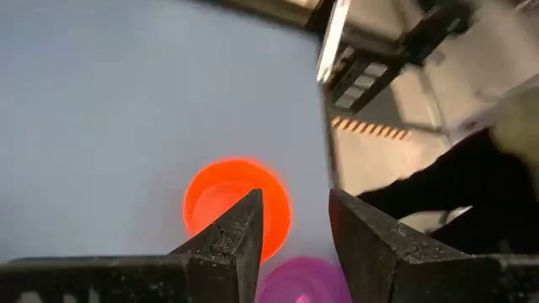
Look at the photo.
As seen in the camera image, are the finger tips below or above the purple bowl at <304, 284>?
The finger tips appear above the purple bowl at <304, 284> in the camera image.

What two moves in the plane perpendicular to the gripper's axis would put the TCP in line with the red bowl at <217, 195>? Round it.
Move the gripper 8 cm left and 10 cm down.

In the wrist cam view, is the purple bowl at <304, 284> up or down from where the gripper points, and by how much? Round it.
Just 18 cm down.

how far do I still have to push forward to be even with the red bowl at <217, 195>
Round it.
The red bowl at <217, 195> is 19 cm ahead.

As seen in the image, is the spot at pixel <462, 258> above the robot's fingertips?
No.

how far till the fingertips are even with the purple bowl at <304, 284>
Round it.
That'd be 14 cm.

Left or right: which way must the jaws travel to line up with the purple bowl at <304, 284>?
It's right for the purple bowl at <304, 284>.

